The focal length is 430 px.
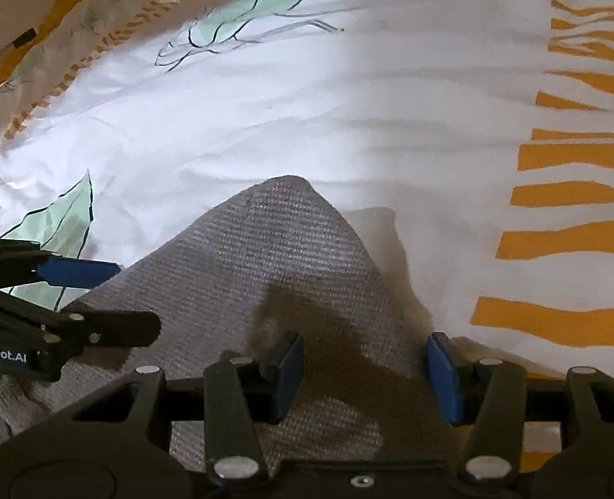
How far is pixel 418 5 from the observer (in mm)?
341

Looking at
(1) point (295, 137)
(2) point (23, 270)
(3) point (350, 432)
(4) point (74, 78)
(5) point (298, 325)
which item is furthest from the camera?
(4) point (74, 78)

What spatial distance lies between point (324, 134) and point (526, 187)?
133 millimetres

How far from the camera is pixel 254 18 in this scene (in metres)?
0.460

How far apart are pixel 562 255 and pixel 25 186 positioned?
22.02 inches

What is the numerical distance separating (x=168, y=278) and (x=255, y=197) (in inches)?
2.14

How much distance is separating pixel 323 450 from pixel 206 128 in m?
0.273

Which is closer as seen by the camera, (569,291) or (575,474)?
(575,474)

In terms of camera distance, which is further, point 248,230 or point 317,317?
point 248,230

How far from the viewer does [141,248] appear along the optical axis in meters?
0.263

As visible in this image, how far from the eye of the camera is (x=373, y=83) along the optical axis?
0.274 m

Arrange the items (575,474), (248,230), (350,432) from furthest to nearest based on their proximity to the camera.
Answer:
(248,230) → (350,432) → (575,474)

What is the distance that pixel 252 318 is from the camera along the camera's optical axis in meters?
0.164

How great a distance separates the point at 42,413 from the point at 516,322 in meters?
0.249

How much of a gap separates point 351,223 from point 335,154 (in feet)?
0.188

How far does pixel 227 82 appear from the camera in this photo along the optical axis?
353 millimetres

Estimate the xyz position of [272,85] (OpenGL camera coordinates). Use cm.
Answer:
(-3.0, 13.0, -32.3)

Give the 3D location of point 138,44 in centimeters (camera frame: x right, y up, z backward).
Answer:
(-31.8, 36.5, -67.0)

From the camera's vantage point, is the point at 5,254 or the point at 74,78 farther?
the point at 74,78

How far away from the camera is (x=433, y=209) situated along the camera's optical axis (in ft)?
0.635

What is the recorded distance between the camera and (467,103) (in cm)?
22.8

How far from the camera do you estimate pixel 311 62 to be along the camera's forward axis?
0.315m

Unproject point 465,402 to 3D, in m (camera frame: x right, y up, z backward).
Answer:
(0.037, -0.037, -0.093)
